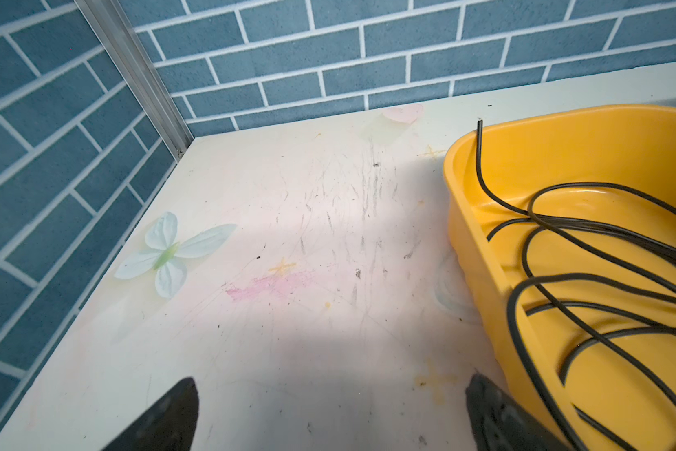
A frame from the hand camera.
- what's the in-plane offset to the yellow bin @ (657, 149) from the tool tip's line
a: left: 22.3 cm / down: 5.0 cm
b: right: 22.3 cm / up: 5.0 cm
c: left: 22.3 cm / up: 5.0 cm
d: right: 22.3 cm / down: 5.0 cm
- b
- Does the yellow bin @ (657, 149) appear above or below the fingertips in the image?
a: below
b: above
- b
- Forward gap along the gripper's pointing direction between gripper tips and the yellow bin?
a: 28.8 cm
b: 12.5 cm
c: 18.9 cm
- b
